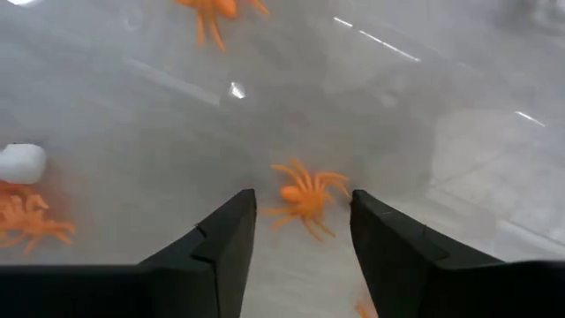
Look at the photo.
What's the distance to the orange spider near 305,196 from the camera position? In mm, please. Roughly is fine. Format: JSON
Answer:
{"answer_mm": 111}
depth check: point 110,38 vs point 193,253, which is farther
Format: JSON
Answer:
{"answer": "point 110,38"}
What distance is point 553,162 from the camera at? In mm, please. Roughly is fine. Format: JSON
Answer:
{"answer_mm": 110}
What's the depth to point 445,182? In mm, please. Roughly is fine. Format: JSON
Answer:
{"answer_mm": 111}
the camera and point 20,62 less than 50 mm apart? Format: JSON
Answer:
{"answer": false}
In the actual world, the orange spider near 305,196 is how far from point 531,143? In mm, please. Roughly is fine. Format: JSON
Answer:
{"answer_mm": 88}
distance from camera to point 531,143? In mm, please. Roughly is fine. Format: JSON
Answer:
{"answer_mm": 108}
